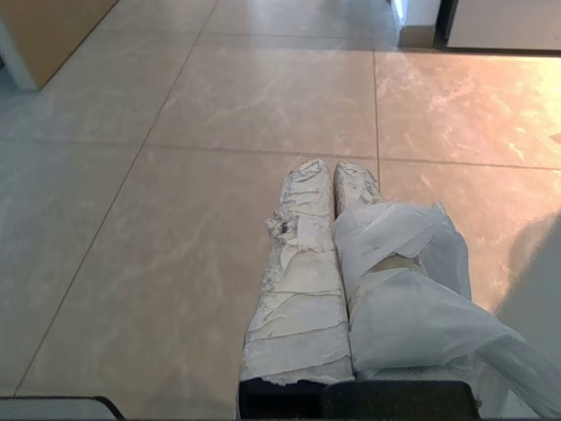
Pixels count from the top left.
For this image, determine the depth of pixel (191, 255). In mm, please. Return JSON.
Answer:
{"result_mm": 919}
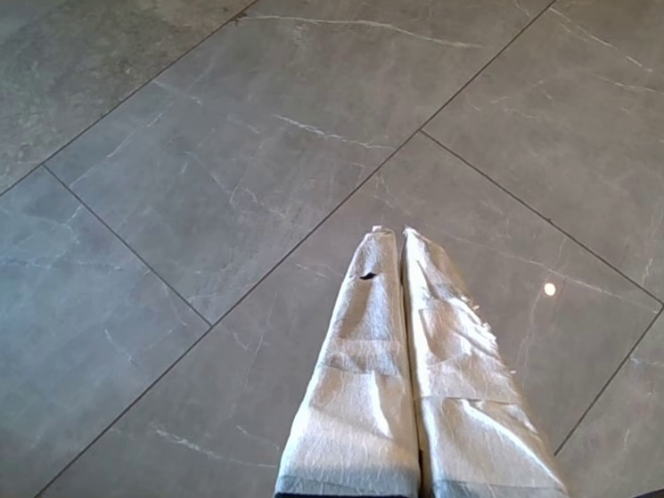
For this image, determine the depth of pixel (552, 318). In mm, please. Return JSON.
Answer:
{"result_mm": 731}
